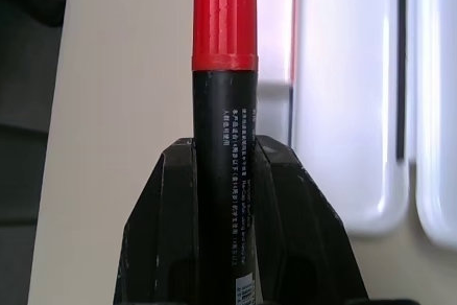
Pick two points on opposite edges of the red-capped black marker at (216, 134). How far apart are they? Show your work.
Actual size ≈ 1.6 cm
Edges: (194, 134), (254, 134)
Apparent size = 254 − 194 = 60 px
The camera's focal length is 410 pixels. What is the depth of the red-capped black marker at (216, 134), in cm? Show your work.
Distance from the camera = focal length × actual size ÷ apparent size = 410 × 1.6 ÷ 60 = 10.9 cm
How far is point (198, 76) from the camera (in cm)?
10.9
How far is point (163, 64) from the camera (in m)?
0.192
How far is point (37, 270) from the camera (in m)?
0.188
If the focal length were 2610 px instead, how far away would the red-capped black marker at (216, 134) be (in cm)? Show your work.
Distance from the camera = focal length × actual size ÷ apparent size = 2610 × 1.6 ÷ 60 = 69.6 cm
